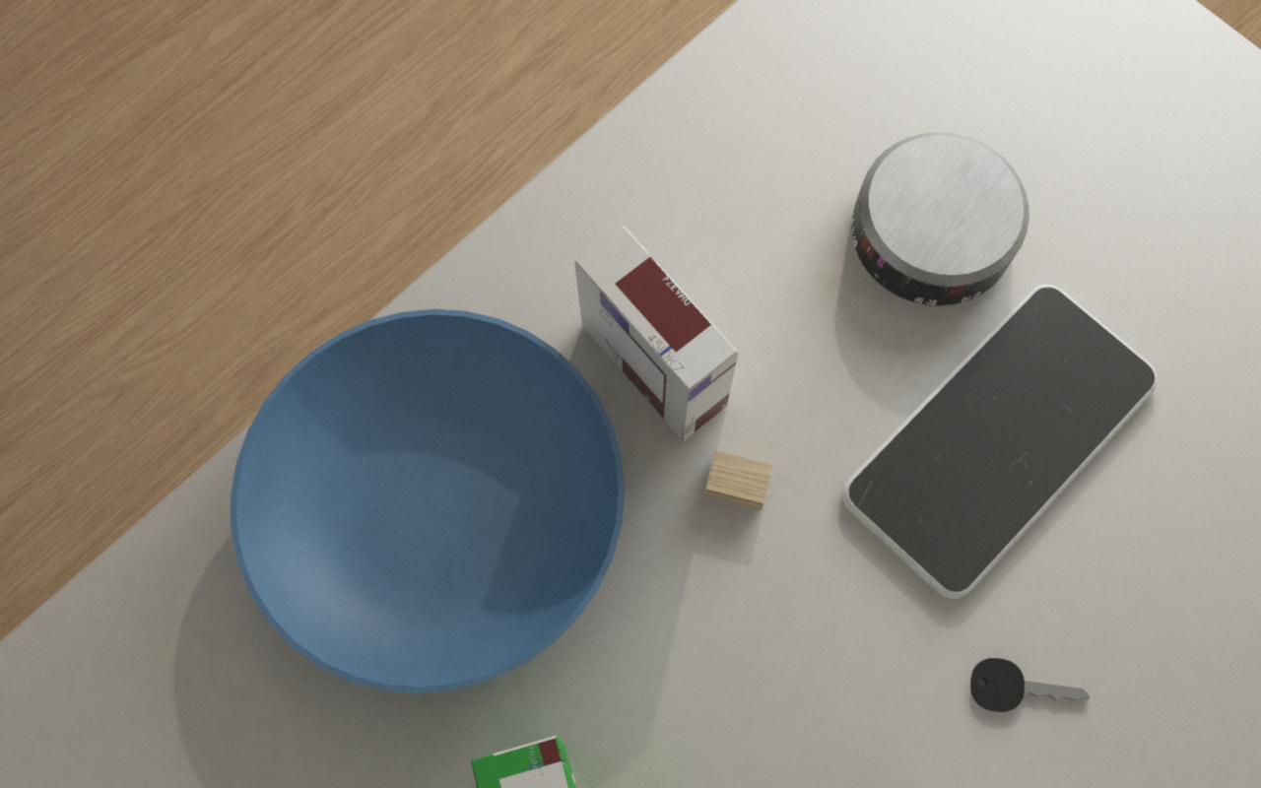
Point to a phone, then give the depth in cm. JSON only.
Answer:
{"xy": [999, 440], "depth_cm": 64.2}

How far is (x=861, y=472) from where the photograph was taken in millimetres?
638

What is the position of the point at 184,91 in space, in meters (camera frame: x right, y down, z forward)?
(-0.506, -0.344, 1.484)

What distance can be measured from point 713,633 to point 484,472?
136 mm

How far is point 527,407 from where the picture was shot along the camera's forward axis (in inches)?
25.38

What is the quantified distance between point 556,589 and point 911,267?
9.19 inches

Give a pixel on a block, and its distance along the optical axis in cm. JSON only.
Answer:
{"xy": [738, 480], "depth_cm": 63.0}

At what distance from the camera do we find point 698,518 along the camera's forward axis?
0.640 metres

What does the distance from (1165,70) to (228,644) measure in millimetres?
575

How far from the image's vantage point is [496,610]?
618 mm

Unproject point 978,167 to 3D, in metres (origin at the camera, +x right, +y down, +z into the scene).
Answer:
(0.175, -0.114, 0.659)

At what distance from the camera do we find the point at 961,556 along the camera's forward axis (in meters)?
0.625

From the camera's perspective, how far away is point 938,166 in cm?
65.9

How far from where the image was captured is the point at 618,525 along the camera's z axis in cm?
60.2

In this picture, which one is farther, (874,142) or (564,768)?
(874,142)

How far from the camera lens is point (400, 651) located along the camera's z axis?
60.4 cm

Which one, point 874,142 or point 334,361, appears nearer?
point 334,361

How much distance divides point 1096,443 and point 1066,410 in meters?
0.022

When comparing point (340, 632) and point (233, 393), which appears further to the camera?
point (233, 393)
